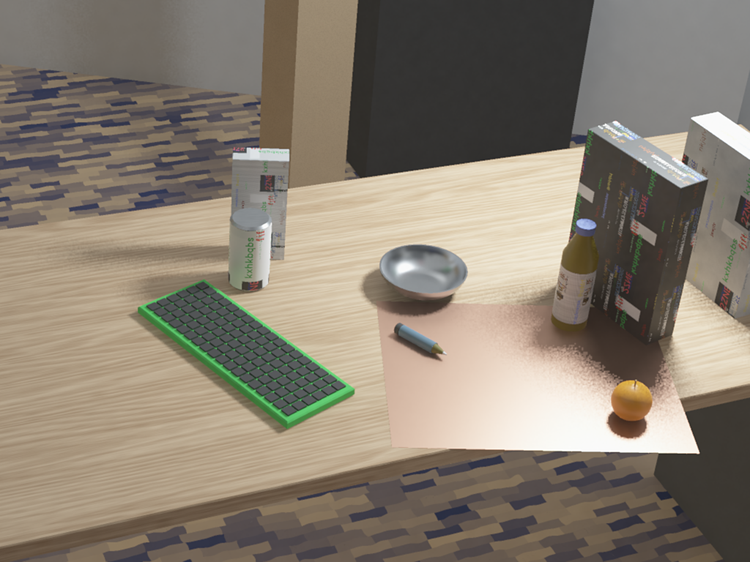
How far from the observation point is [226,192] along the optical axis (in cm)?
449.4

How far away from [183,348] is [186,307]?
0.280ft

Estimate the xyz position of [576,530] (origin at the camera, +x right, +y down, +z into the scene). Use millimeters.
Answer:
(454, 565, 3382)

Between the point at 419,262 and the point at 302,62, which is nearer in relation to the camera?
the point at 419,262

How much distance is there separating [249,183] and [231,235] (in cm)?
9.9

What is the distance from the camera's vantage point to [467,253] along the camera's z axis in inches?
100.24

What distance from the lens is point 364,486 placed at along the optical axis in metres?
3.450

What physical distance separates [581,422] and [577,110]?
2.874 meters

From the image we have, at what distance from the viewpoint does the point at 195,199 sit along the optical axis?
175.15 inches

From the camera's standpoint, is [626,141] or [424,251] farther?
[424,251]

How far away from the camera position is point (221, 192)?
449.2 centimetres

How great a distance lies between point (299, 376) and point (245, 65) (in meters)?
2.929

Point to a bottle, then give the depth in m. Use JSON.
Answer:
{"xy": [576, 279], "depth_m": 2.322}

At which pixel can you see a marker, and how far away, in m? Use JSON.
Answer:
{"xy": [418, 339], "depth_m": 2.302}

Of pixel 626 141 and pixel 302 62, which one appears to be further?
pixel 302 62

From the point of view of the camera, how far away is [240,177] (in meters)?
2.393

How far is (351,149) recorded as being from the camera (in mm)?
4656

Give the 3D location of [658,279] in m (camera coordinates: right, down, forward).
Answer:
(0.435, -0.002, 2.294)

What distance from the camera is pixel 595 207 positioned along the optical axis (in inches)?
93.32
